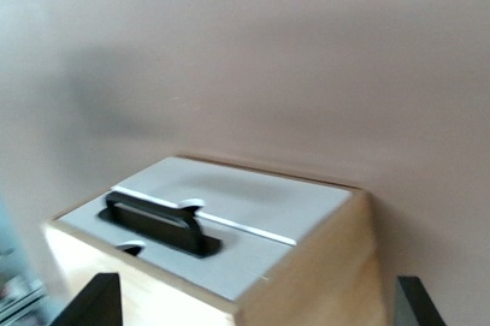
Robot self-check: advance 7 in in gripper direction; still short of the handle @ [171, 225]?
yes
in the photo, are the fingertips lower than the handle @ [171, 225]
Yes.
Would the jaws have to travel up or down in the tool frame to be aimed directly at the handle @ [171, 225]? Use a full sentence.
In the end effector's frame, the vertical direction toward the handle @ [171, 225] is down.
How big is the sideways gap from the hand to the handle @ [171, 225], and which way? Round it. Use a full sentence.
The off-center distance of the handle @ [171, 225] from the gripper centerline is 4 in left.
